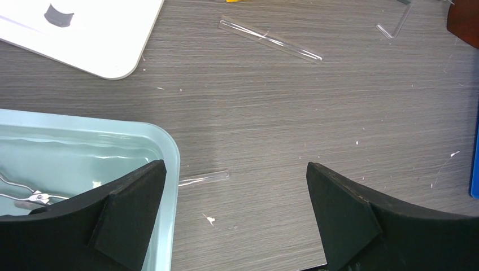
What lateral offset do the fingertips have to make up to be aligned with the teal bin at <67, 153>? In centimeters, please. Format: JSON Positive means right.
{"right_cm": -20.7}
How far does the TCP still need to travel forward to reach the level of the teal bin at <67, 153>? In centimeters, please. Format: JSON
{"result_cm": 9.2}
